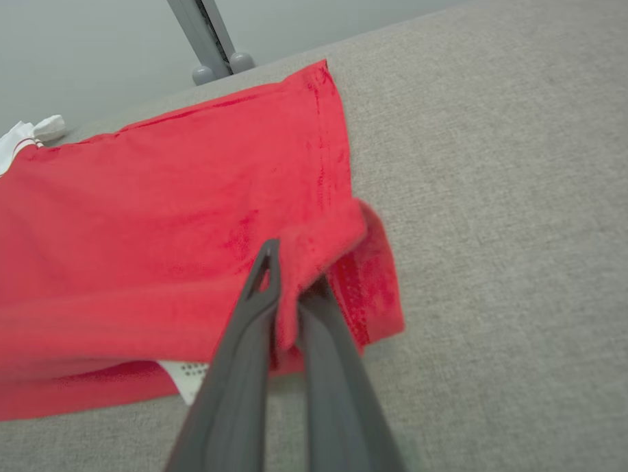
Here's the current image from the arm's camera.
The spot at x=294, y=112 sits 0.232 metres from the camera.
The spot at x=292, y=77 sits 0.258 metres from the camera.
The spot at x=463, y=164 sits 0.181 metres from the camera.
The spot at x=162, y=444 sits 0.137 metres from the camera.
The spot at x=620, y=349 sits 0.126 metres from the camera.
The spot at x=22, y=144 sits 0.293 metres from the camera.
